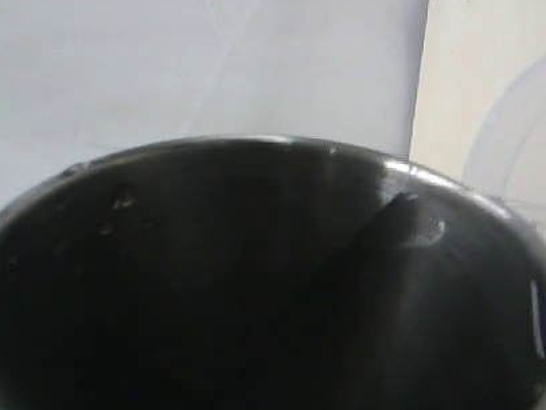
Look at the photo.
- point (x=543, y=3) distance to camera: 429 millimeters.
- point (x=202, y=366) depth value: 145 millimeters.
- point (x=311, y=344) depth value: 141 millimeters.
- depth to point (x=233, y=397): 147 millimeters.
- point (x=444, y=85) or point (x=90, y=57) farther away: Point (x=444, y=85).
